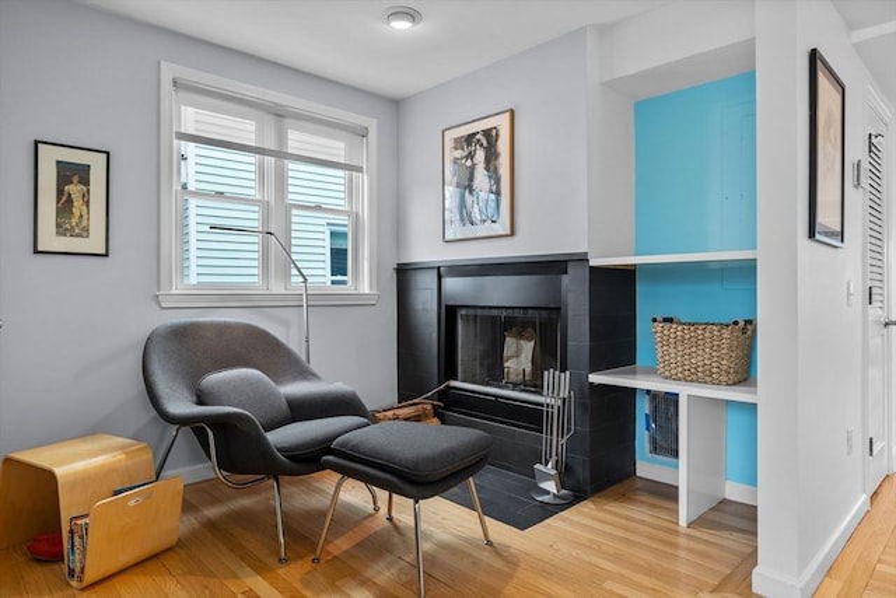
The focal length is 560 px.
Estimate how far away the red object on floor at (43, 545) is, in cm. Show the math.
Endpoints: (27, 547), (63, 547)
Real span ≈ 14.2 cm
Span in the image = 63 − 27 = 36 px
Distance = focal length × real span / span in the image = 560 × 14.2 / 36 = 220.9 cm
